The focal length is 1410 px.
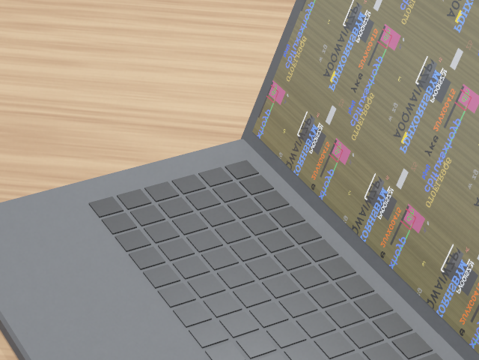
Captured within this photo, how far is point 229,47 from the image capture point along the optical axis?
41.72 inches

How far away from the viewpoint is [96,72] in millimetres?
1020

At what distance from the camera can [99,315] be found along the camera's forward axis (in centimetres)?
77.6

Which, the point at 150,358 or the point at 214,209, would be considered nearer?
the point at 150,358

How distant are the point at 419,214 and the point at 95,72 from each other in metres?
0.322

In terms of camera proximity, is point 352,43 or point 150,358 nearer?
point 150,358

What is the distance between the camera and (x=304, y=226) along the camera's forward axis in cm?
85.2

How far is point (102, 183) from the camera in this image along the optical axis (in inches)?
34.74

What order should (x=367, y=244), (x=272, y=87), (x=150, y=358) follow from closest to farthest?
1. (x=150, y=358)
2. (x=367, y=244)
3. (x=272, y=87)

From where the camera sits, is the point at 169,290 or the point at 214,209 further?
the point at 214,209

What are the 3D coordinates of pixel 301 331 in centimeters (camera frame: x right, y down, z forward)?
(3.4, 8.3, 77.2)

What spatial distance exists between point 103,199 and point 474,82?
243 mm

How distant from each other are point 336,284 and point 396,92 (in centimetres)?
11.6

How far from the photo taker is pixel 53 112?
3.189 feet

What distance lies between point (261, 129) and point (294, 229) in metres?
0.094

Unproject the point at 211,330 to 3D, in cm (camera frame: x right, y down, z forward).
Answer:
(-1.5, 8.2, 76.8)

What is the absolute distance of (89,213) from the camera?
0.855 metres

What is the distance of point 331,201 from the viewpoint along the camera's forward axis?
0.855 m

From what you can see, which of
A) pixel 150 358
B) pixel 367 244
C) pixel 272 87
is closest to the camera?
pixel 150 358

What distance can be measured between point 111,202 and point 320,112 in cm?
14.0

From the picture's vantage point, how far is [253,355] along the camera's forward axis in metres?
0.752

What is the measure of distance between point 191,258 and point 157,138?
152 mm

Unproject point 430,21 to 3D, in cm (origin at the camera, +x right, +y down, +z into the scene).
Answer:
(10.8, -8.9, 79.6)
